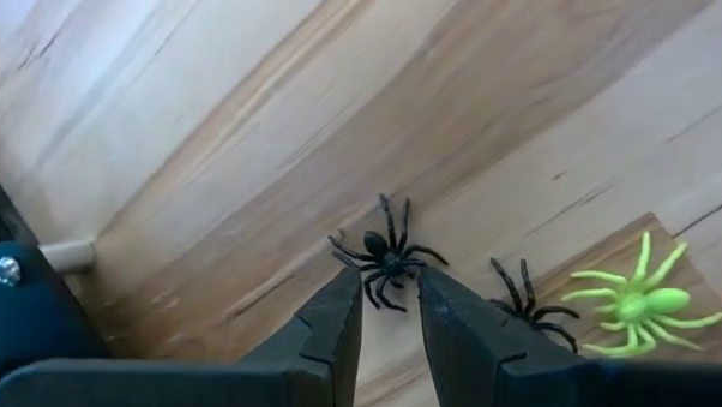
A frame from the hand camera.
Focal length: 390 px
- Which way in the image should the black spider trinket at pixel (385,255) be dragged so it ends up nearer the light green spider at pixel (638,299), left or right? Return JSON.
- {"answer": "right"}
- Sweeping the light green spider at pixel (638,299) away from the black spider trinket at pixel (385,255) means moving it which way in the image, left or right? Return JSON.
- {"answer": "right"}
